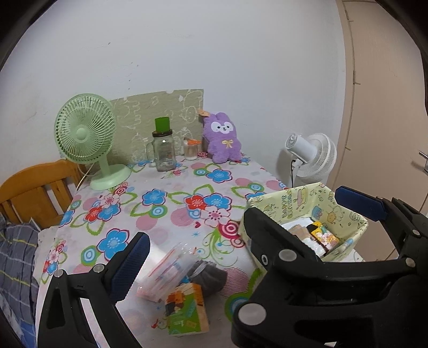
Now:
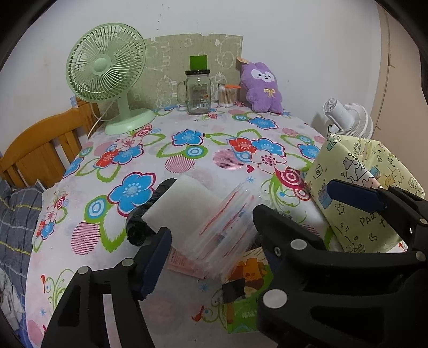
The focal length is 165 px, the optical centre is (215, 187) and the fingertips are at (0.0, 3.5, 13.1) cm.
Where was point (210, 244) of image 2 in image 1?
[153, 282]
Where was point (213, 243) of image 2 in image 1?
[155, 281]
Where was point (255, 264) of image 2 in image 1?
[180, 294]
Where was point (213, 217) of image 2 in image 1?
[157, 266]
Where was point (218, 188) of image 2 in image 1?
[170, 242]
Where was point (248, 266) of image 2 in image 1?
[177, 295]
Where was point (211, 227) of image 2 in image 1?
[155, 272]
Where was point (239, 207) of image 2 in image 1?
[174, 259]
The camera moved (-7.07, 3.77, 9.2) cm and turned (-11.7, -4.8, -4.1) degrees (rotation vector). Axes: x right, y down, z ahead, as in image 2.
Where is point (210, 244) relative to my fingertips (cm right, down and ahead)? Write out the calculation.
Same point in image 1: (153, 282)
Lens distortion: too large to triangulate
Estimated depth ≈ 12.7 cm
Right of the camera ≈ -0.4 cm
Down from the camera ≈ 4.6 cm
Offset = (right, down, depth) − fingertips = (-0.4, 4.6, 12.7) − (0.0, 3.5, 13.1) = (-0.4, 1.1, -0.4) cm
Is that point where the fingertips would close? maybe
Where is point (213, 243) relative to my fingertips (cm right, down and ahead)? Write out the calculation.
Same point in image 1: (155, 281)
Lens distortion: too large to triangulate
Estimated depth ≈ 12.8 cm
Right of the camera ≈ -0.2 cm
Down from the camera ≈ 4.5 cm
Offset = (right, down, depth) − fingertips = (-0.2, 4.5, 12.8) − (0.0, 3.5, 13.1) = (-0.2, 1.0, -0.3) cm
Is that point where the fingertips would close? yes
